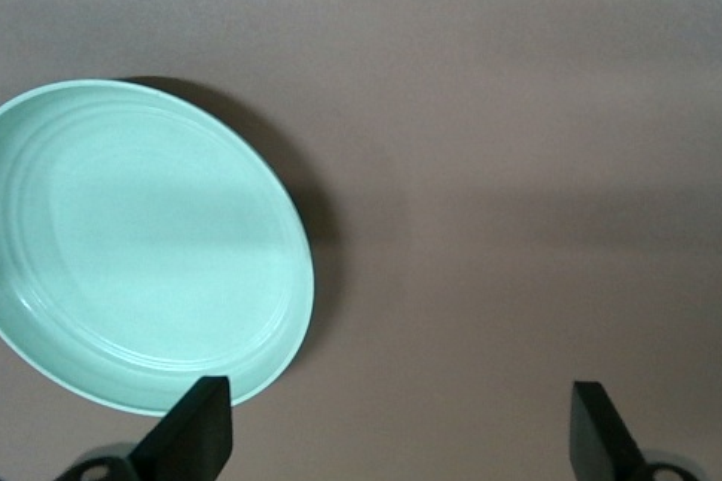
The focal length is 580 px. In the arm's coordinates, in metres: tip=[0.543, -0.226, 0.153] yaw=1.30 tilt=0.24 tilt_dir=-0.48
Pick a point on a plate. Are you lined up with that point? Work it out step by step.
Plate: pixel (134, 255)
Going straight down, the gripper lands at: (434, 212)
Error right in the picture ≈ -0.175 m
Error up in the picture ≈ -0.027 m
Picture right, in the arm's axes = (cos(yaw), sin(yaw)) = (cos(1.30), sin(1.30)) = (0.267, 0.964)
Picture up, in the arm's axes = (-sin(yaw), cos(yaw)) = (-0.964, 0.267)
Move = error right × picture right + error up × picture up = -0.175 × (0.267, 0.964) + (-0.027) × (-0.964, 0.267) = (-0.021, -0.176) m
New position = tip + move = (0.543, -0.226) + (-0.021, -0.176) = (0.522, -0.402) m
Distance to move = √((-0.021)² + (-0.176)²) = 0.177 m
Lined up (within 0.02 m)? 0.177 ≥ 0.02, so no
